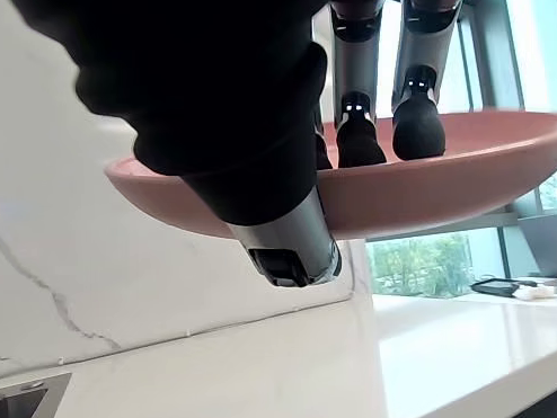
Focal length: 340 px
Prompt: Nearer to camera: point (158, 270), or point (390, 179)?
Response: Point (390, 179)

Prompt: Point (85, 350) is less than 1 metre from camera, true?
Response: Yes

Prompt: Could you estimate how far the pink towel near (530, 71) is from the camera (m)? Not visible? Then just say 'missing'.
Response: missing

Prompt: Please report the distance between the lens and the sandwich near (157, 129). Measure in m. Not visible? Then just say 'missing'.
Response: missing

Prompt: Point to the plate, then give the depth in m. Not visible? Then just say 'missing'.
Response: (471, 172), 0.105 metres

